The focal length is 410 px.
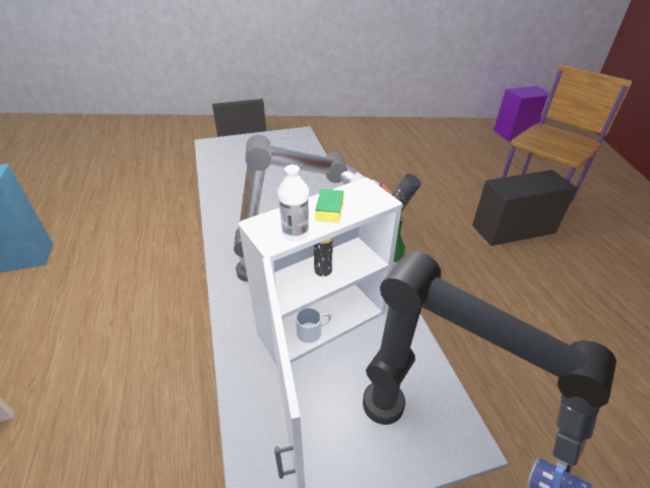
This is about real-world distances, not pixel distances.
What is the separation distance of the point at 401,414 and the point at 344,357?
0.238 metres

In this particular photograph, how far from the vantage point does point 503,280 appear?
234.5 centimetres

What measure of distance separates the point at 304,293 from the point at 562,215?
2.126 m

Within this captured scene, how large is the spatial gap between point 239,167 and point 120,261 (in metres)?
0.991

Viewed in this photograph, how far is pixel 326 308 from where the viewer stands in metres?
1.362

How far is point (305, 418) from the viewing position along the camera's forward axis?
1.096 metres

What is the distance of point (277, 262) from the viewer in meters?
1.171

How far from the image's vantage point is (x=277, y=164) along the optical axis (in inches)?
48.58

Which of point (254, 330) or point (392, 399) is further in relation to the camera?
point (254, 330)

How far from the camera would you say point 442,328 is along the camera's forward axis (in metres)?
2.080

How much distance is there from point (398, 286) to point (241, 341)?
694mm

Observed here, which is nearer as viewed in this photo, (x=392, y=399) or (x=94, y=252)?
(x=392, y=399)

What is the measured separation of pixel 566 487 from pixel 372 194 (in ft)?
2.555

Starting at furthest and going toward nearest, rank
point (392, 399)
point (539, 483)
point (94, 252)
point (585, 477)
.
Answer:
point (94, 252) → point (585, 477) → point (392, 399) → point (539, 483)

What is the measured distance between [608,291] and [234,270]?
6.786ft

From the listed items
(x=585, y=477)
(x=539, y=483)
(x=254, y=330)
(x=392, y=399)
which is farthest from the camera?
(x=585, y=477)

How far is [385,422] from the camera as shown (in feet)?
3.511

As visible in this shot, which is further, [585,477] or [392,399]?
[585,477]

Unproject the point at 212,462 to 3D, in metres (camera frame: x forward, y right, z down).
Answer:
(1.589, -0.435, 0.844)

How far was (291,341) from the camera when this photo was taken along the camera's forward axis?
1.263 metres

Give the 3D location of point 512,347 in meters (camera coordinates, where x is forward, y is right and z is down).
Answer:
(0.786, 0.359, 0.197)

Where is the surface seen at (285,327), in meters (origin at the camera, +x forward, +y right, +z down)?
(1.301, -0.124, 0.266)

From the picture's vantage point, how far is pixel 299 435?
68.1 centimetres
